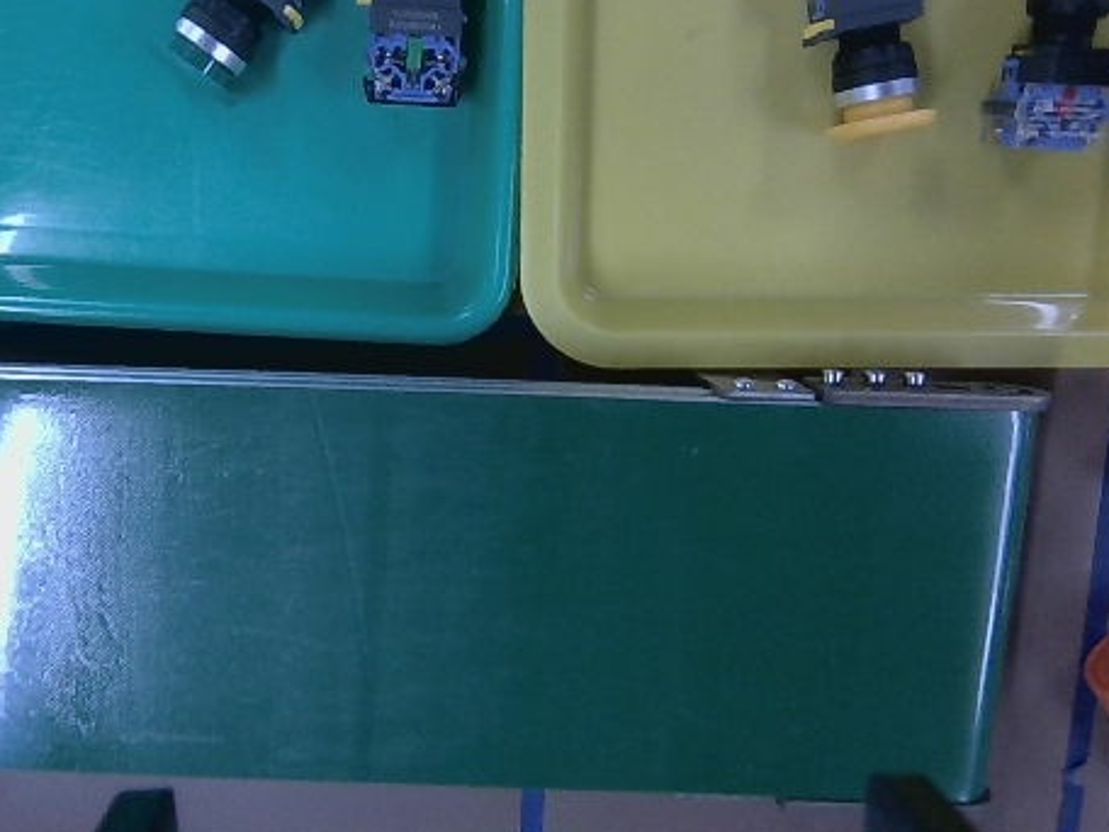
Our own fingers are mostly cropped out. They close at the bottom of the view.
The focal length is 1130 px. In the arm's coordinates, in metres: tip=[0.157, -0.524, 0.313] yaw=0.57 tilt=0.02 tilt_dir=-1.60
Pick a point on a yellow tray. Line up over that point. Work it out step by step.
Yellow tray: at (699, 222)
Going straight down, the gripper lands at: (475, 477)
Offset right in the picture ≈ 0.090 m
Offset up in the picture ≈ 0.087 m
Picture right, in the arm's axes = (cos(yaw), sin(yaw)) = (cos(0.57), sin(0.57)) = (0.842, 0.540)
Picture up, in the arm's axes = (-sin(yaw), cos(yaw)) = (-0.540, 0.842)
Move = offset right × picture right + offset up × picture up = 0.090 × (0.842, 0.540) + 0.087 × (-0.540, 0.842) = (0.029, 0.122) m
Goal = tip + move = (0.157, -0.524) + (0.029, 0.122) = (0.186, -0.402) m
Distance to move = √(0.029² + 0.122²) = 0.125 m
Lined up already (within 0.02 m)? 0.125 ≥ 0.02, so no
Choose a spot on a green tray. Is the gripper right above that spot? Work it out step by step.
Green tray: at (40, 169)
Going straight down, the gripper lands at: (475, 477)
Offset right in the picture ≈ -0.165 m
Offset up in the picture ≈ 0.113 m
Picture right, in the arm's axes = (cos(yaw), sin(yaw)) = (cos(0.57), sin(0.57)) = (0.842, 0.540)
Picture up, in the arm's axes = (-sin(yaw), cos(yaw)) = (-0.540, 0.842)
Move = offset right × picture right + offset up × picture up = -0.165 × (0.842, 0.540) + 0.113 × (-0.540, 0.842) = (-0.200, 0.006) m
Goal = tip + move = (0.157, -0.524) + (-0.200, 0.006) = (-0.043, -0.518) m
Distance to move = √((-0.200)² + 0.006²) = 0.200 m
Lined up (within 0.02 m)? 0.200 ≥ 0.02, so no
